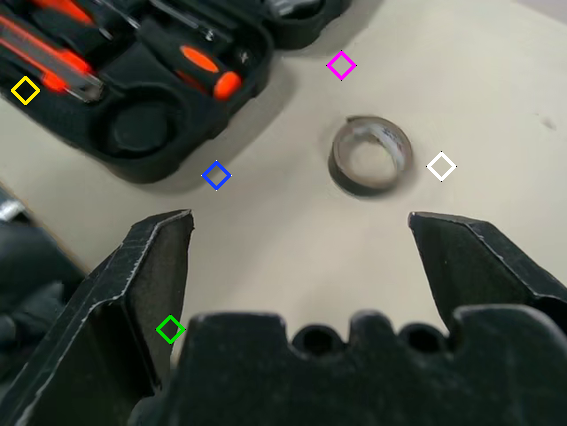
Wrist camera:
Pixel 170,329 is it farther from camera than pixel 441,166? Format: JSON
{"estimate": false}
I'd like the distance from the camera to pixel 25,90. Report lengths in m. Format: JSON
{"estimate_m": 0.217}
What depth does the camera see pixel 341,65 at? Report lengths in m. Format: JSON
{"estimate_m": 0.259}
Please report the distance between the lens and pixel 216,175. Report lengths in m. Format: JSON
{"estimate_m": 0.225}
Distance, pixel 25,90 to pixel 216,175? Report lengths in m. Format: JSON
{"estimate_m": 0.130}
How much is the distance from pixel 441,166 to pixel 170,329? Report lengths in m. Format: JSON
{"estimate_m": 0.210}
